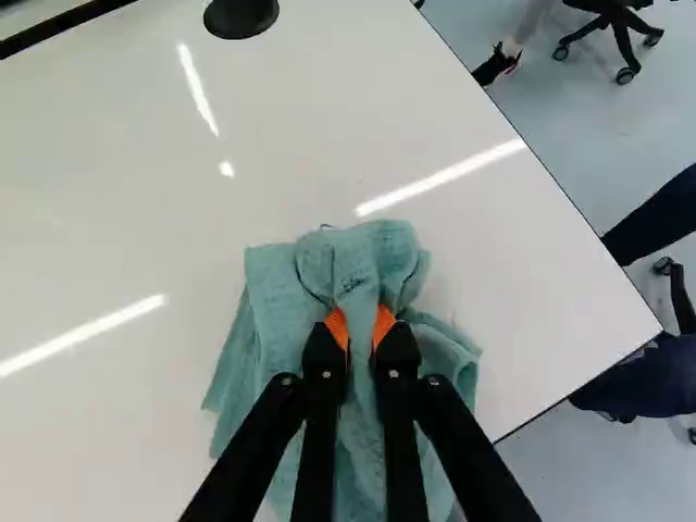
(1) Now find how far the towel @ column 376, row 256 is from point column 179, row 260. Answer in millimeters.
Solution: The distance is about 177 mm.
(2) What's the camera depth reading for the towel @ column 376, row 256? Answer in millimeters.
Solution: It's 156 mm away.
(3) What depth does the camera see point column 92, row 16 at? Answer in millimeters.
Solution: Around 302 mm.
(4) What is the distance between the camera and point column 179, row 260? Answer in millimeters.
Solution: I'd say 222 mm.
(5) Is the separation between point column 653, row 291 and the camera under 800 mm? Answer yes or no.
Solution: no
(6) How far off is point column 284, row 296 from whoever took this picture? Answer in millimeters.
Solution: The depth is 156 mm.
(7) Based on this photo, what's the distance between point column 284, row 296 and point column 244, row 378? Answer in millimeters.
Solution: Approximately 66 mm.
